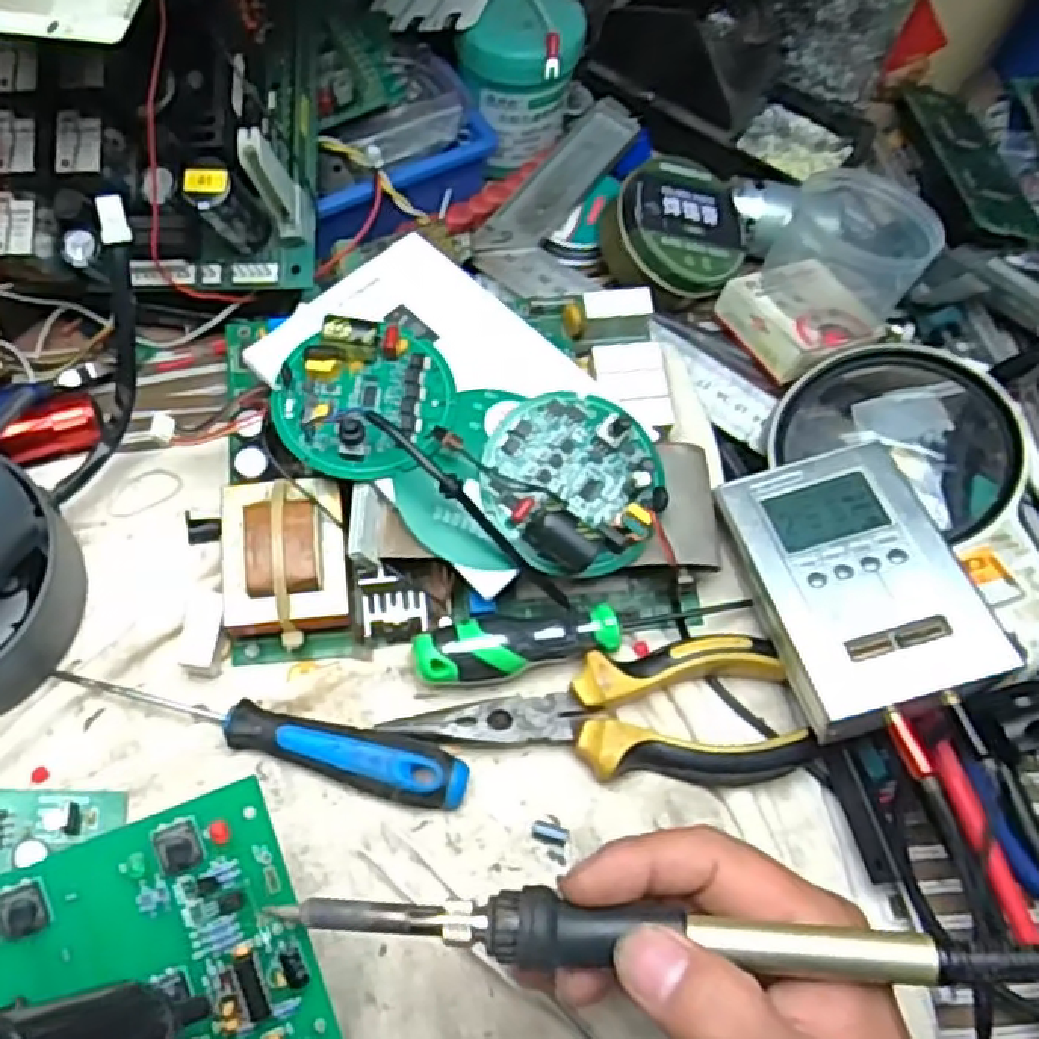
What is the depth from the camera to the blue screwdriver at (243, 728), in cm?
35.7
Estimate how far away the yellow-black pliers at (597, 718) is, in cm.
35.0
